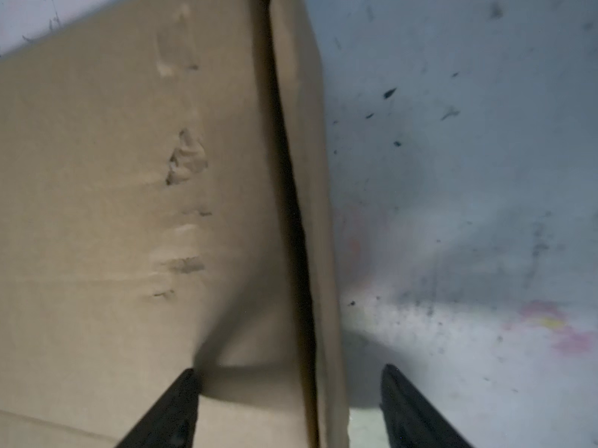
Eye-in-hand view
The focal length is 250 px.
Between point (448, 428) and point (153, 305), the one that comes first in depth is point (448, 428).
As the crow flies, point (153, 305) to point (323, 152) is 3.6 in.
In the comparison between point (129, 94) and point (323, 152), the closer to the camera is point (129, 94).
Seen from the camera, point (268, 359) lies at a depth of 3.5 in.
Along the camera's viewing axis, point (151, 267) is 3.7 in out.
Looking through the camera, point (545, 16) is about 3.8 in away.
